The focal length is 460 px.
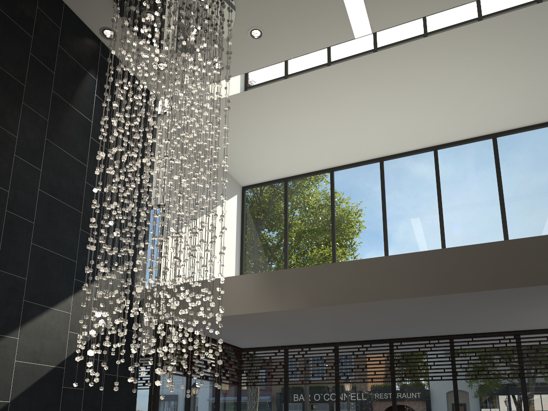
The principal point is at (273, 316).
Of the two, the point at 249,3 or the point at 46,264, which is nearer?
the point at 46,264

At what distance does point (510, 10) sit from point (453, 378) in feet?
14.9

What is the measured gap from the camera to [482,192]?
7.06m

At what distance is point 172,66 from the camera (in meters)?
4.40

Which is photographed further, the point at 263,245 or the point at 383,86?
the point at 263,245

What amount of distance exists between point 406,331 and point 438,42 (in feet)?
11.9

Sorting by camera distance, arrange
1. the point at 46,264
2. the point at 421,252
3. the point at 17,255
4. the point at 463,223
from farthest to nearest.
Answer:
the point at 463,223
the point at 421,252
the point at 46,264
the point at 17,255

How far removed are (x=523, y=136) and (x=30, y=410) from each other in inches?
296

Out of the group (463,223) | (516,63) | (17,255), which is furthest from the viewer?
(463,223)

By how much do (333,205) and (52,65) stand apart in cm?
467

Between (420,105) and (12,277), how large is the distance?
224 inches

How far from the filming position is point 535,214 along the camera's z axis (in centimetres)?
670

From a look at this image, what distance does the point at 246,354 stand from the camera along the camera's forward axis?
7.95 m

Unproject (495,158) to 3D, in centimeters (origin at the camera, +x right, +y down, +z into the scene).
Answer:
(340, -242, 707)

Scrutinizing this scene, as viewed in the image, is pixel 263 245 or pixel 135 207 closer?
pixel 135 207

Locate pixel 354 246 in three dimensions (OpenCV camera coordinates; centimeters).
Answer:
(133, -116, 769)

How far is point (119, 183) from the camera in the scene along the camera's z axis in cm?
557

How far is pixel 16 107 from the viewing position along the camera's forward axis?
432cm

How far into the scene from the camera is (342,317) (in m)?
5.67

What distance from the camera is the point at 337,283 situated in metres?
5.17

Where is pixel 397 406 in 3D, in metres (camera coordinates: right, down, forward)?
(1.84, 1.34, 6.87)

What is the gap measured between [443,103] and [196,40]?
349cm

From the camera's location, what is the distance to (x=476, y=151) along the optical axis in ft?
23.8
